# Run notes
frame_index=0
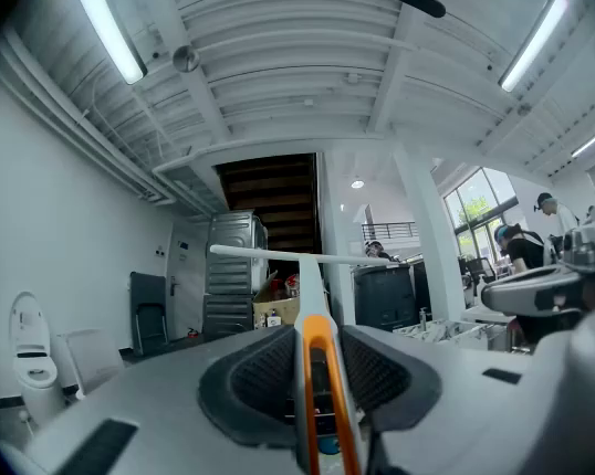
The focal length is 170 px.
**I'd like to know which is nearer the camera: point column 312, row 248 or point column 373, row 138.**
It looks like point column 373, row 138 is nearer.

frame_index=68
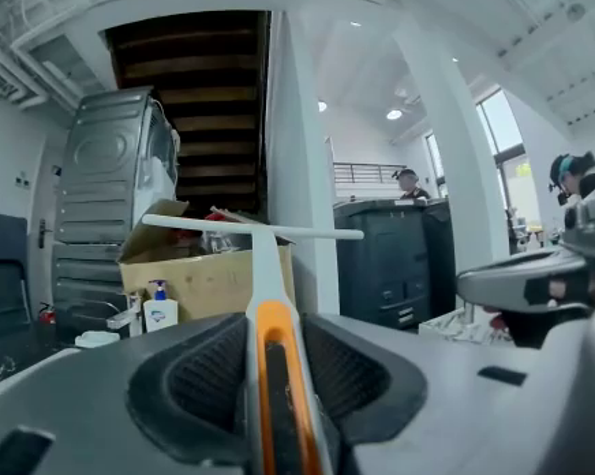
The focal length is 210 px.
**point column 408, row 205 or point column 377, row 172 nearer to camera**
Point column 408, row 205 is the nearer one.

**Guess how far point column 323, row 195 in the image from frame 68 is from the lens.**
0.89 m or so.

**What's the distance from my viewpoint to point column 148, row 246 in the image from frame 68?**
Its depth is about 0.71 m.

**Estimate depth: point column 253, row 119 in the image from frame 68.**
It's 1.72 m away.

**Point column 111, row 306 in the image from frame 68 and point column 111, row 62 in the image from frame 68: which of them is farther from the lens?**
Point column 111, row 62 in the image from frame 68.

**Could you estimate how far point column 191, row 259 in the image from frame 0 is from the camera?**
Point column 191, row 259 in the image from frame 0 sits about 3.29 m away.

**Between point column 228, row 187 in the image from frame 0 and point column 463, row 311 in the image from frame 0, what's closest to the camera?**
Point column 463, row 311 in the image from frame 0 is closer.

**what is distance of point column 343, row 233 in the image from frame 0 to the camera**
I'd say 1.49 m.

